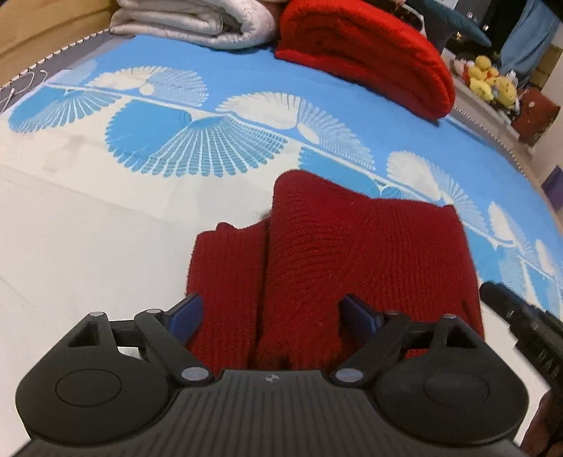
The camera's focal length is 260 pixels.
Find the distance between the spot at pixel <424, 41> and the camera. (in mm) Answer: 510 millimetres.
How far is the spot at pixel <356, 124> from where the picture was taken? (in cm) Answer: 48.7 centimetres.
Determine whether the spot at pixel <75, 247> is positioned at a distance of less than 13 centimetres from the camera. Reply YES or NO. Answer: NO.
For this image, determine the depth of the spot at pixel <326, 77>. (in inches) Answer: 24.8 inches.
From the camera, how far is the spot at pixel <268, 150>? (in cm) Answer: 35.1 centimetres.
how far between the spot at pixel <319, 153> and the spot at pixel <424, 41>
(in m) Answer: 0.596 metres.
